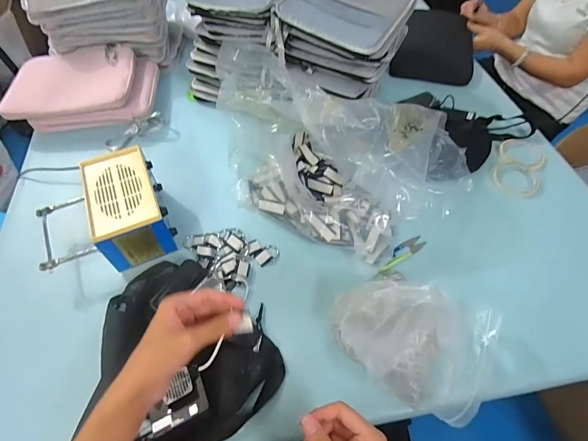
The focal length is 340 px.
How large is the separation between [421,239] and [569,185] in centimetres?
36.2

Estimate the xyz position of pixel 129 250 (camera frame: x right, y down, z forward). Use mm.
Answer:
(-280, 51, 566)

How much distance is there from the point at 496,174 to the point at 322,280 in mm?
477

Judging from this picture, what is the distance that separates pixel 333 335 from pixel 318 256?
0.143m

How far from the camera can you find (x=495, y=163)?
78.1cm

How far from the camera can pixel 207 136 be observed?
0.812 m

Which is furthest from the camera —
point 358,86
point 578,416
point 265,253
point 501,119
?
point 578,416

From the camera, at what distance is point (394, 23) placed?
0.678 metres

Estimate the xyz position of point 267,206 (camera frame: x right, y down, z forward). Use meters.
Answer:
(-0.054, -0.028, 0.668)

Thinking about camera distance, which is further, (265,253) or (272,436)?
(265,253)

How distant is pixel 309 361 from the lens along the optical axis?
21.20 inches

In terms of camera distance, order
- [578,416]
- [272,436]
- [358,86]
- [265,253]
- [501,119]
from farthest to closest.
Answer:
[578,416], [501,119], [358,86], [265,253], [272,436]

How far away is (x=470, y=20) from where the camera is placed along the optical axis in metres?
1.060

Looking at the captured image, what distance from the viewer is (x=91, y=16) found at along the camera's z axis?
79.2cm

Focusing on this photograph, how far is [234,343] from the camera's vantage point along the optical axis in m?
0.523

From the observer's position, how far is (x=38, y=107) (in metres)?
0.741

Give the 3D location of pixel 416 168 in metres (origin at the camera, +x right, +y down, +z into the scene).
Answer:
(0.228, -0.098, 0.641)

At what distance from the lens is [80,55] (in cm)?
81.7

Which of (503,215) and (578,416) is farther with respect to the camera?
(578,416)

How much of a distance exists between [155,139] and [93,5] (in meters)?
0.358

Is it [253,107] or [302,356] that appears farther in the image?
[253,107]

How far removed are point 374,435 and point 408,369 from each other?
7.30 inches

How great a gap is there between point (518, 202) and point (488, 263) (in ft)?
0.571
